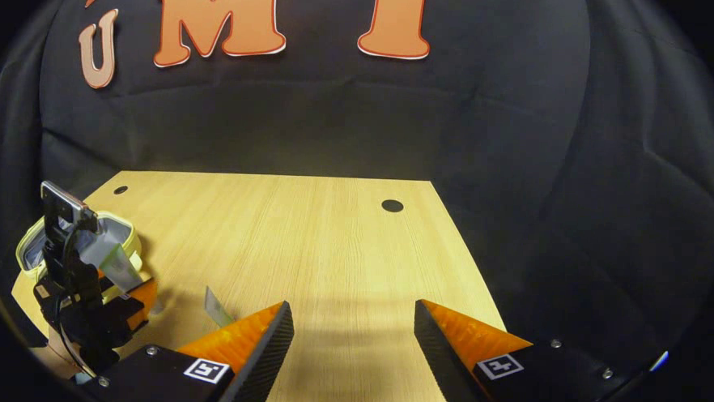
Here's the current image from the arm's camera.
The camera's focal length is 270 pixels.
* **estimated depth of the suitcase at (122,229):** 37.9 centimetres.
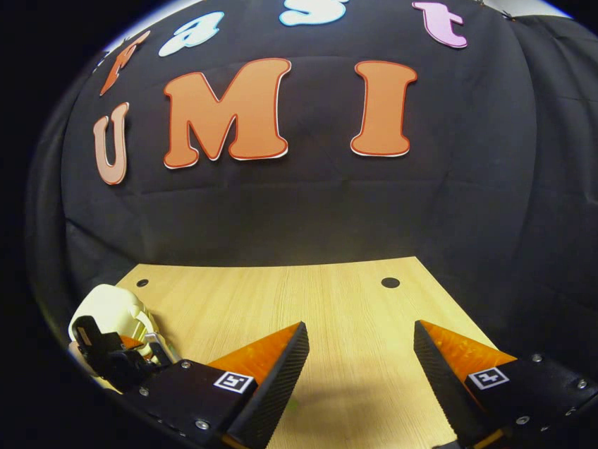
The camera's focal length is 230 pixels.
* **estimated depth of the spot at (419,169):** 54.6 centimetres.
